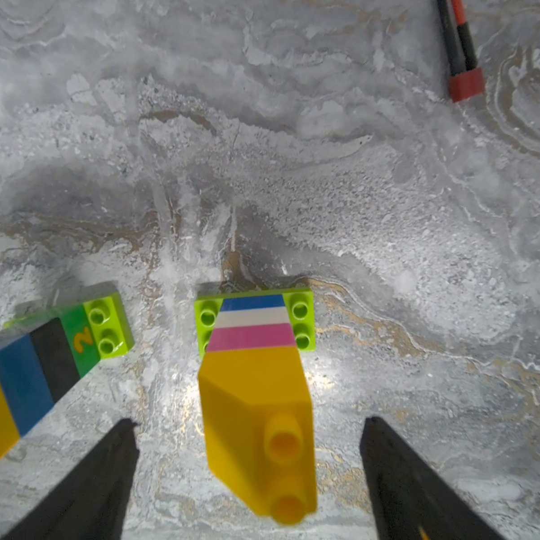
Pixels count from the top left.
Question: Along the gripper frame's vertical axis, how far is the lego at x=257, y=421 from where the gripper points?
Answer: up by 2.3 cm

